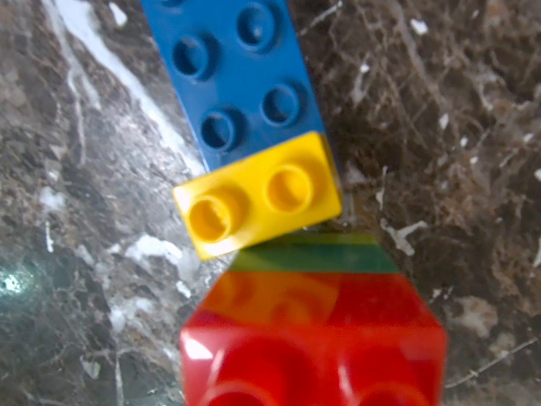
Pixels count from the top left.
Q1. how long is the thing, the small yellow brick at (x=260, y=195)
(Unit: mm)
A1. around 34 mm

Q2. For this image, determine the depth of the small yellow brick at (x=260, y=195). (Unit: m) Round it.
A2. around 0.07 m

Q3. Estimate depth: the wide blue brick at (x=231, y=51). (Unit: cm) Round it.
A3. around 8 cm

